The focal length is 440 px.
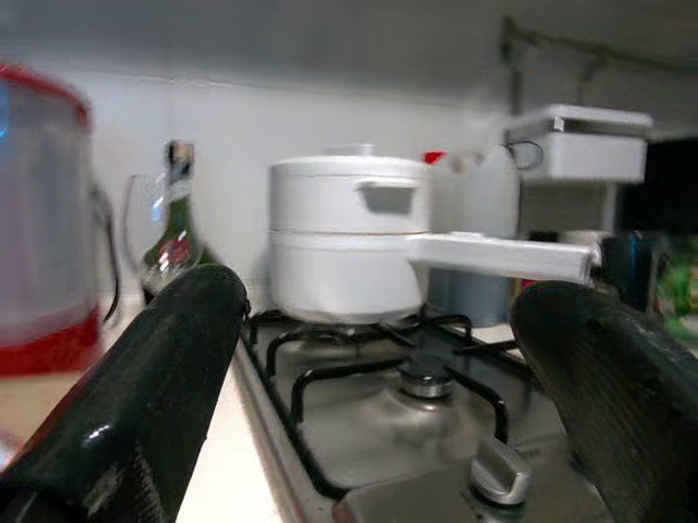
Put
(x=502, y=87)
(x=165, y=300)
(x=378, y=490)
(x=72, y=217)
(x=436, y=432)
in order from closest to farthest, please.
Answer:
(x=165, y=300) < (x=378, y=490) < (x=436, y=432) < (x=72, y=217) < (x=502, y=87)

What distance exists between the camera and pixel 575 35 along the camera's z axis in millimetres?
859

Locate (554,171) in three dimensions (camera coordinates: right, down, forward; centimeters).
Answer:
(34.3, -13.9, 71.7)

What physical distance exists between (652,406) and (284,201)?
431mm

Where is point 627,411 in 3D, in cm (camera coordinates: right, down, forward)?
(4.3, 2.4, 6.6)

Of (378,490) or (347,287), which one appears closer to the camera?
(378,490)

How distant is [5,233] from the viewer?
36.3cm

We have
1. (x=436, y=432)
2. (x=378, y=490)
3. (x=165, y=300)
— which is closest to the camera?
(x=165, y=300)

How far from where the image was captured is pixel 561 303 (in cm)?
8.5

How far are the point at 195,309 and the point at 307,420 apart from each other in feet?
0.928

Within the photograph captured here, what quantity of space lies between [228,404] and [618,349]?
0.362 meters

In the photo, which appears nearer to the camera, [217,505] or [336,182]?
[217,505]

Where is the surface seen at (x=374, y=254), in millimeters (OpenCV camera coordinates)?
(28, -1, 444)

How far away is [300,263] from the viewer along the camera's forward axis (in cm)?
45.8

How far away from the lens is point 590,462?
76mm

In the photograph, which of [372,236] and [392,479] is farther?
[372,236]

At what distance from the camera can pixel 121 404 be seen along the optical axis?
0.056 metres

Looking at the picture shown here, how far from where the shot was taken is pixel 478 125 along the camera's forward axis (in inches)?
31.66

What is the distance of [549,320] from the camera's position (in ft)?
0.286

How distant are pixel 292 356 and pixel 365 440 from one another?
17.9 cm

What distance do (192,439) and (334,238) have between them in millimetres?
372

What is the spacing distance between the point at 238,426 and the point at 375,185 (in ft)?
0.802

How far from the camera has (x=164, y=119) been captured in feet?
1.941
